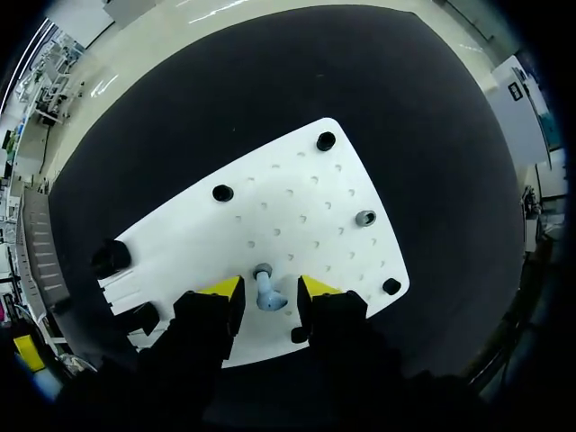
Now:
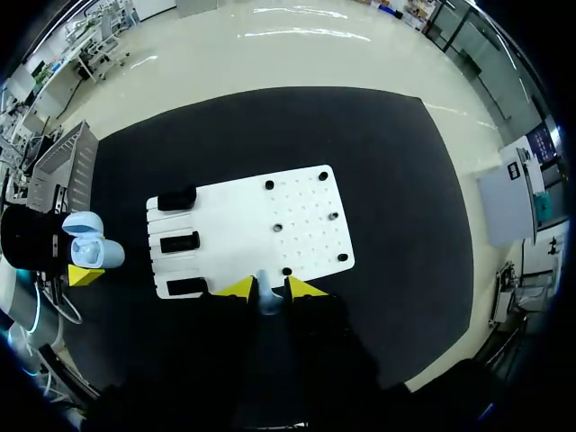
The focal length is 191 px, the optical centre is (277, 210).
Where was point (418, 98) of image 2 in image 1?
[411, 13]
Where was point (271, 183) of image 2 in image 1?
[224, 189]
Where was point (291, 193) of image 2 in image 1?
[271, 196]
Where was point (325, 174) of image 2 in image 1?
[328, 135]
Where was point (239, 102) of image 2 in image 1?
[159, 75]
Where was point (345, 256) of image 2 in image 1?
[396, 284]
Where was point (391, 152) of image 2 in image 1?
[417, 79]
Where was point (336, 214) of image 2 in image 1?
[371, 215]
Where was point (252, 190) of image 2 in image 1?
[198, 211]
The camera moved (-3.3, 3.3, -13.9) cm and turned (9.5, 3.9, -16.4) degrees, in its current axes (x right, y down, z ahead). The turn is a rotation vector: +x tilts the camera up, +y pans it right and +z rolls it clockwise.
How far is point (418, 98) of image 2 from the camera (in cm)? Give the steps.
In image 1: (411, 13)
Lens distortion: too large to triangulate
Depth: about 36.2 cm
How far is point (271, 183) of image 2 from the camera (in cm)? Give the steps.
In image 1: (224, 189)
Lens distortion: small
Corrected for the turn = (224, 189) rotated by (-9.5, -3.9, 16.4) degrees = (214, 204)
Parallax in x = 214 - 271 = -57 px
Pixels from centre = 214 - 277 = -63 px
Depth = (focal length * move right - pixels from centre * move ahead) / parallax = (191 * (-3.3) - (-63) * (-13.9)) / (-57) = (-630.3 - 875.7) / (-57) = -1506 / (-57) = 26.4 cm
